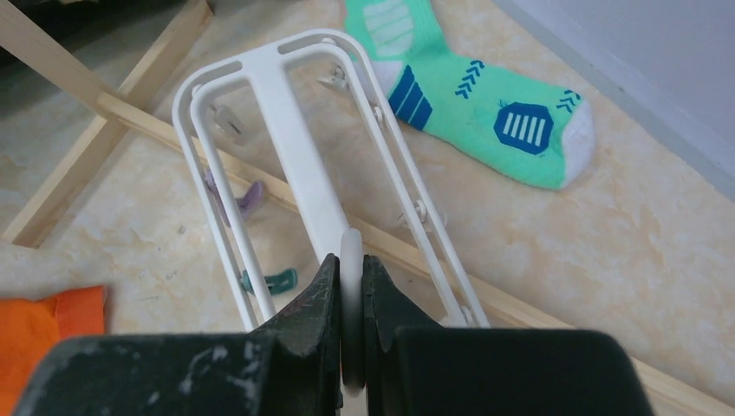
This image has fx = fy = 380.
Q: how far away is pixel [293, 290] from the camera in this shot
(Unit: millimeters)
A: about 298 mm
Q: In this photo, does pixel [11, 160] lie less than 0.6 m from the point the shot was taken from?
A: yes
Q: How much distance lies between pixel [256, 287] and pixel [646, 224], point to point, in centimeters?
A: about 30.6 cm
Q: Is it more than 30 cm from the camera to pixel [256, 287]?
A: no
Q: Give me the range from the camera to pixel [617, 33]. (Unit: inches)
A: about 12.6 in
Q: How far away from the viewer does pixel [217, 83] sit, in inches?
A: about 9.5 in
